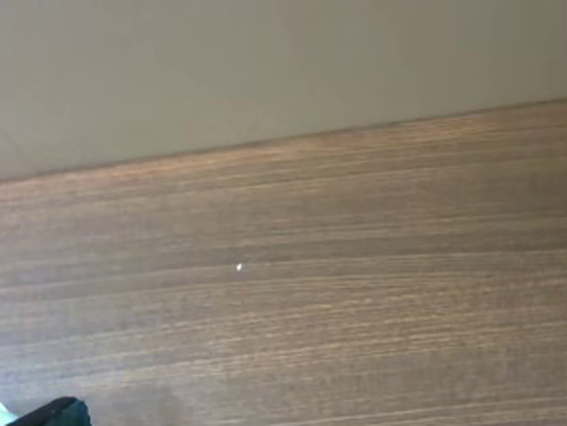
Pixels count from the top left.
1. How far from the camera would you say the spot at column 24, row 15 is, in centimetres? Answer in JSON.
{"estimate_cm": 37.6}
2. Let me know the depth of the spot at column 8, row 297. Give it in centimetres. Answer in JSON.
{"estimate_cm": 43.1}
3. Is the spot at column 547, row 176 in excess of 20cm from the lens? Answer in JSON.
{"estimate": true}
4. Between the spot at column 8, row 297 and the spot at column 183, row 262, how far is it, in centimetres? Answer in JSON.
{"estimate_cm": 11.8}
